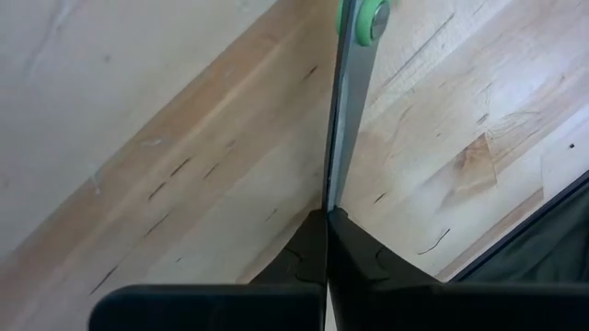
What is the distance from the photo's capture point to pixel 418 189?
0.098 metres

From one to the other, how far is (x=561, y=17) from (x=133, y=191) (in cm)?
12.0

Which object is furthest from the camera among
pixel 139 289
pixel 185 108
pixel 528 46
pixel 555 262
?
pixel 555 262

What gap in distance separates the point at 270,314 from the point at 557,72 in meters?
0.111

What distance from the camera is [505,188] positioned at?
4.54 inches

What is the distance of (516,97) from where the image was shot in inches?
3.60

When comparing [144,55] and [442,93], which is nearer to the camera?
[144,55]

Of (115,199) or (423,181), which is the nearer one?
(115,199)

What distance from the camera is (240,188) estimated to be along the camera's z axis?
0.250ft

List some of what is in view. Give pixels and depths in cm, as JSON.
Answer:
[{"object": "green pivot", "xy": [372, 18], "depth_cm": 6.4}]

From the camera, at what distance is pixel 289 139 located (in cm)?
7.3

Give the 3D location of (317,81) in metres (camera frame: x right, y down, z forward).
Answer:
(0.005, -0.020, 0.067)

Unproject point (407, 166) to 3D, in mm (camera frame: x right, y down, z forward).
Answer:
(33, 0, 90)

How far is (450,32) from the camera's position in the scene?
7.2 centimetres

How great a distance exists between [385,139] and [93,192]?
72mm

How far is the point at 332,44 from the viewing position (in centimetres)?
6.4

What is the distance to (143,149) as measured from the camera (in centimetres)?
6.4

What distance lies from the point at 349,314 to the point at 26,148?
0.256 ft
